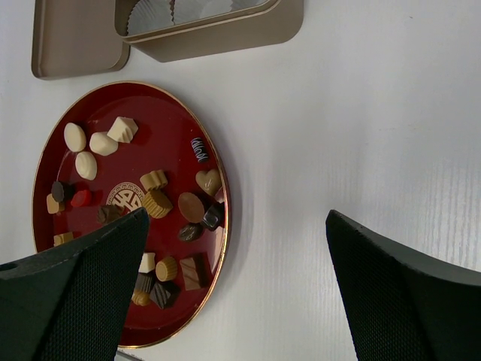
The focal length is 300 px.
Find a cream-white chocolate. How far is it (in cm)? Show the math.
Position in the image: (102, 144)
Endpoints: (89, 144), (117, 144)
Apparent size = 117 − 89 = 28 px
True size ≈ 3.4 cm
Depth = focal length × true size / apparent size = 300 × 3.4 / 28 = 36.4 cm
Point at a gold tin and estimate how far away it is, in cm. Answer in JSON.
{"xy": [271, 22], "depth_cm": 25.4}
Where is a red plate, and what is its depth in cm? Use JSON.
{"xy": [161, 146], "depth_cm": 33.8}
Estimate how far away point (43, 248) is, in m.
0.395
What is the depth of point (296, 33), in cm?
27.9
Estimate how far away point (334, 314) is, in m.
0.257
